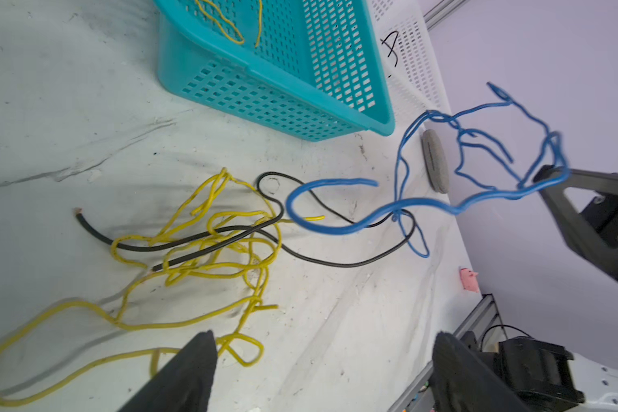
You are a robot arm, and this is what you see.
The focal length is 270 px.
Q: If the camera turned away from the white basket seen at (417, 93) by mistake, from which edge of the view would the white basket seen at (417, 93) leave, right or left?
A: Right
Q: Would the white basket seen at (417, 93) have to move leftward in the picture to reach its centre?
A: Yes
